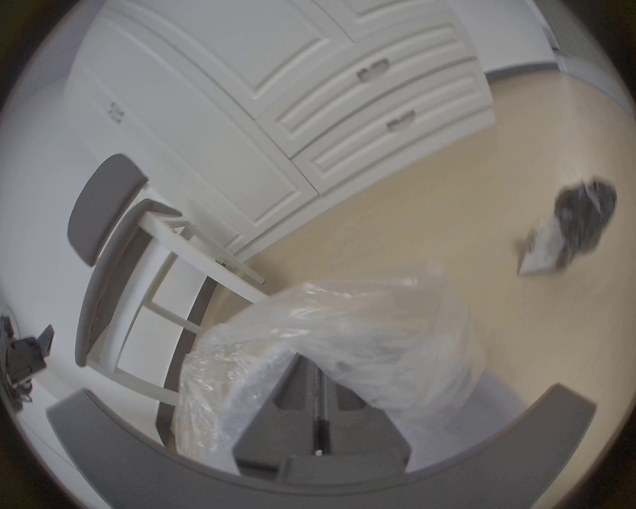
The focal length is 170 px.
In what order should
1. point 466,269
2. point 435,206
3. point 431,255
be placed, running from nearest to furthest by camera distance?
point 466,269 → point 431,255 → point 435,206

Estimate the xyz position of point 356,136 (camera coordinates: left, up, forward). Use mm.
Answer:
(-127, 393, 496)

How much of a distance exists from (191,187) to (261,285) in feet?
1.813

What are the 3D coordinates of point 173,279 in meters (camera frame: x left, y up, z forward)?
(0.949, -0.163, 0.908)

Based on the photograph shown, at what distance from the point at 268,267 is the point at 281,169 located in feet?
1.383

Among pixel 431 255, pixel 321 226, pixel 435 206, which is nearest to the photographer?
pixel 431 255

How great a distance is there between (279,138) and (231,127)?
181 millimetres

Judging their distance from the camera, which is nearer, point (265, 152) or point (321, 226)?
point (265, 152)

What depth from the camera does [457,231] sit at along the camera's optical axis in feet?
1.005

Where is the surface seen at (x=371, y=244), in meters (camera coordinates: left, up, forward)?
(-0.146, 0.028, 0.455)

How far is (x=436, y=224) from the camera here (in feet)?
1.153

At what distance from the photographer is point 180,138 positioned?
1.540 ft

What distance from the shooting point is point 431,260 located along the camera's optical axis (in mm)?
315

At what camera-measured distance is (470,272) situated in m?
0.247

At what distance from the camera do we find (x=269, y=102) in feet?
1.367

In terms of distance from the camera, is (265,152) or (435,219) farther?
(265,152)

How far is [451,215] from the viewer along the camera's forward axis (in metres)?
0.334

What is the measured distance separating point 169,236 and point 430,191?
0.606 m

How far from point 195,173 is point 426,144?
0.919 metres

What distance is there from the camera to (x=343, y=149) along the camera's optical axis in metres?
0.534

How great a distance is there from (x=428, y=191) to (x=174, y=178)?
99.6 cm

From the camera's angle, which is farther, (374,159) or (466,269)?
(374,159)

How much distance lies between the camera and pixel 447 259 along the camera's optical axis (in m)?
0.292
